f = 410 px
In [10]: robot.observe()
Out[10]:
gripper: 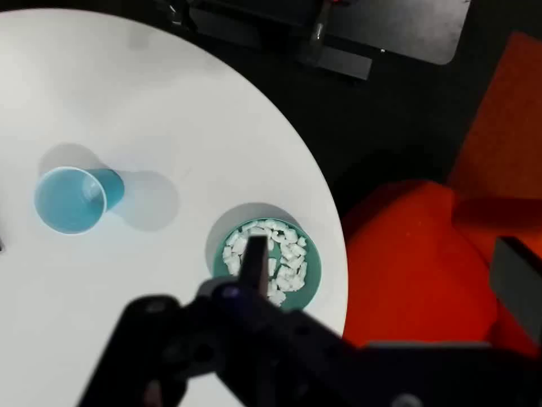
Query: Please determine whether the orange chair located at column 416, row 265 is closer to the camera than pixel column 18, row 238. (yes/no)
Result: no
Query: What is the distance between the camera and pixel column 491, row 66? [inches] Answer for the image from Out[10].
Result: 59.5in
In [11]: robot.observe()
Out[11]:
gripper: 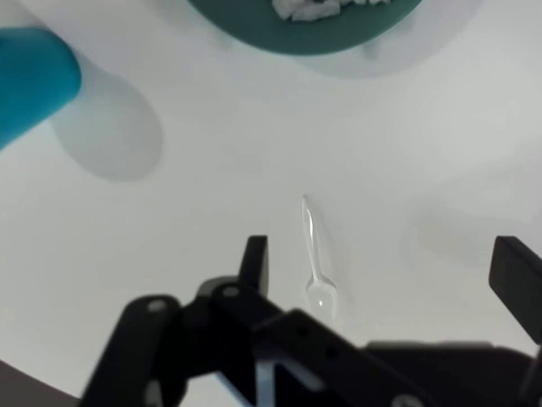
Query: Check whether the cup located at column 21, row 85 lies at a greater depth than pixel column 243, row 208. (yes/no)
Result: no
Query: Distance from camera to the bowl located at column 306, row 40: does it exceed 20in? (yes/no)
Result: no
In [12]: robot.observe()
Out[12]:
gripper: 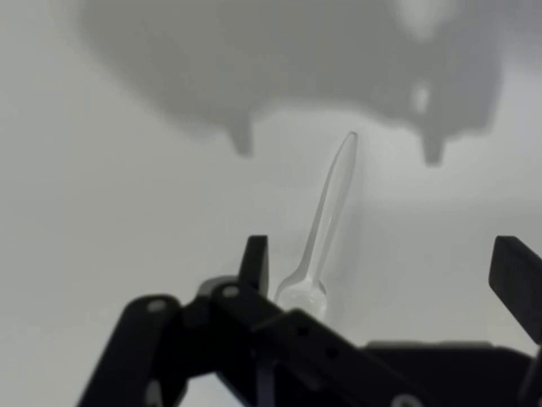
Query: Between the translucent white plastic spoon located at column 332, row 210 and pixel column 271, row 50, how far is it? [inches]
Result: 3.6in
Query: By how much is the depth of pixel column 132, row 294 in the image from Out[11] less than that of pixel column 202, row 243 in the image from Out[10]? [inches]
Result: 9.5in
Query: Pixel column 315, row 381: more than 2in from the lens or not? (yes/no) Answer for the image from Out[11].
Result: yes
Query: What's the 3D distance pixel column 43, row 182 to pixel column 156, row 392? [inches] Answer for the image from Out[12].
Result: 8.0in
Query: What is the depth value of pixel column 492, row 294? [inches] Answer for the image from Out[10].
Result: 42.9in
